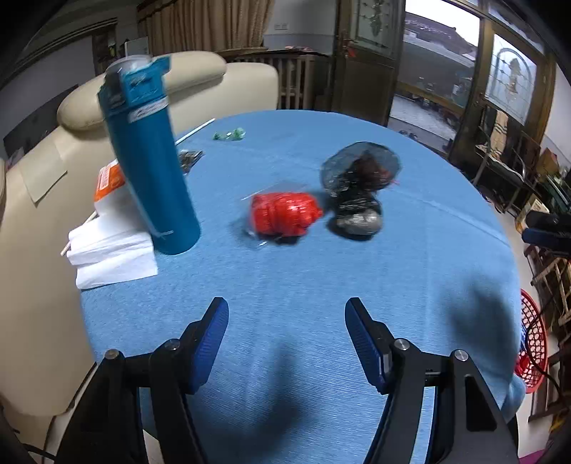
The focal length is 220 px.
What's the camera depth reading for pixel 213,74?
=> about 0.497 metres
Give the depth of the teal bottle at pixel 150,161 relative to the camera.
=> about 0.158 metres
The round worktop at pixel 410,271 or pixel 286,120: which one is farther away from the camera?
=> pixel 286,120
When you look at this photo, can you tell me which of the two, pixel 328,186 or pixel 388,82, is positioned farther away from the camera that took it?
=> pixel 388,82
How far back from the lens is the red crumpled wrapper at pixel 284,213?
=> about 0.234 metres
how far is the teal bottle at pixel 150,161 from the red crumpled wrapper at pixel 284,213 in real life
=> about 0.147 metres
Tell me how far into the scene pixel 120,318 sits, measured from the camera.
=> about 0.182 metres
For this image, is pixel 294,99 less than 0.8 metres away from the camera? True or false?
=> false
